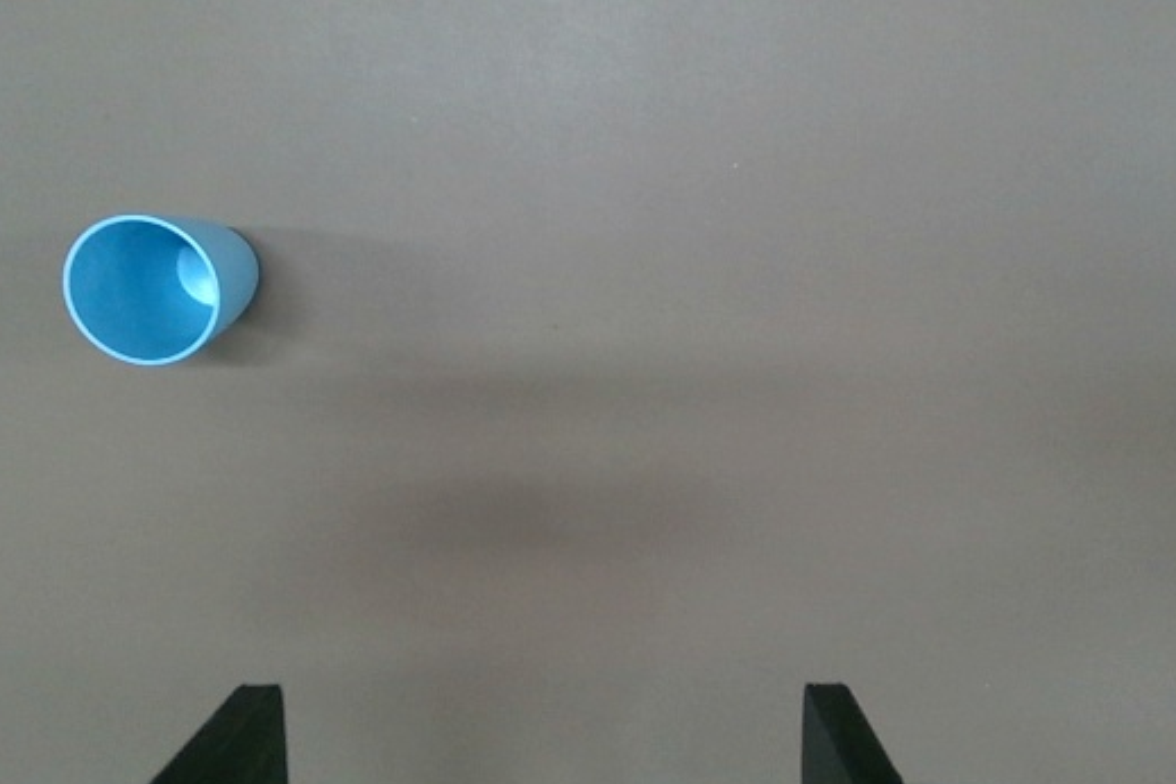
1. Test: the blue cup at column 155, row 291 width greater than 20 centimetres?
no
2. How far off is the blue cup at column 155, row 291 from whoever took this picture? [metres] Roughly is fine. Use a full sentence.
Seen from the camera, the blue cup at column 155, row 291 lies at a depth of 0.52 metres.
